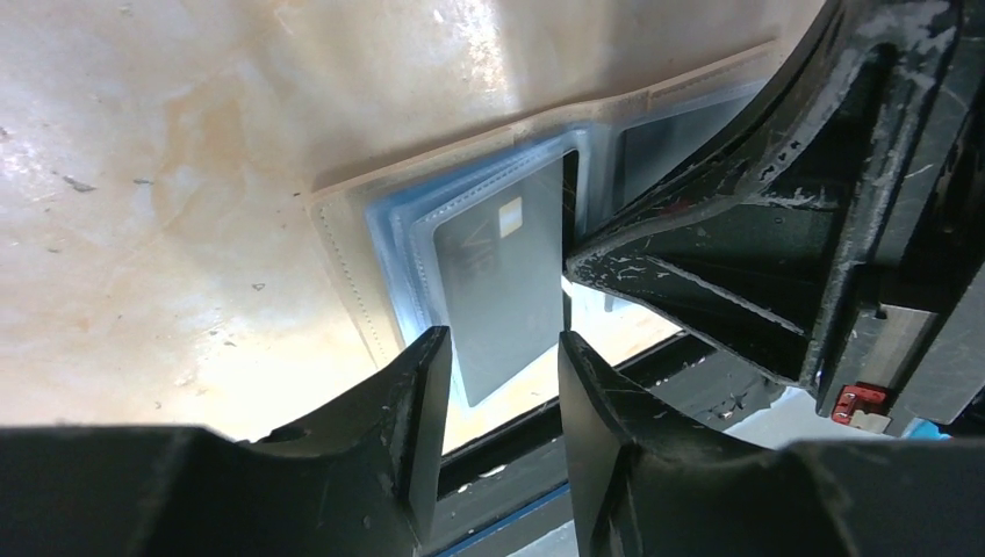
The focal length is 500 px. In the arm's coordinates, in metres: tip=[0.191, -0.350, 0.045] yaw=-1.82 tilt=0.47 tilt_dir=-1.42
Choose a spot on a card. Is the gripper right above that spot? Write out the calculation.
Card: pixel (500, 291)
Spot straight below the gripper: (473, 300)
Error right in the image: about 0.009 m
Error up in the image: about -0.001 m
Image right, in the arm's axes = (cos(yaw), sin(yaw)) = (cos(-1.82), sin(-1.82)) = (-0.247, -0.969)
Image up, in the arm's axes = (-sin(yaw), cos(yaw)) = (0.969, -0.247)
Move = error right * image right + error up * image up = 0.009 * (-0.247, -0.969) + (-0.001) * (0.969, -0.247) = (-0.003, -0.008) m
New position = tip + move = (0.191, -0.350) + (-0.003, -0.008) = (0.188, -0.358) m
Length of the move = sqrt((-0.003)^2 + (-0.008)^2) = 0.009 m
Lined up (within 0.02 m)? 0.009 < 0.02, so yes
